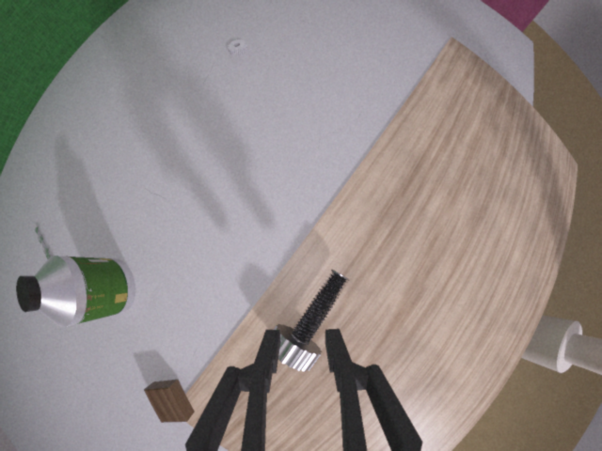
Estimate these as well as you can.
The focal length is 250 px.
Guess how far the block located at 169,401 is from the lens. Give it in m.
0.193 m

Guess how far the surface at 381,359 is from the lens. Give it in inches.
8.8 in

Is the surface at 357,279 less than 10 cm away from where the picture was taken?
No

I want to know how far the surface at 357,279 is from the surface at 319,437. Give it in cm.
19.3 cm

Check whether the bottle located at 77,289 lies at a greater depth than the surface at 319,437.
No

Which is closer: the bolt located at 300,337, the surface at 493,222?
The bolt located at 300,337

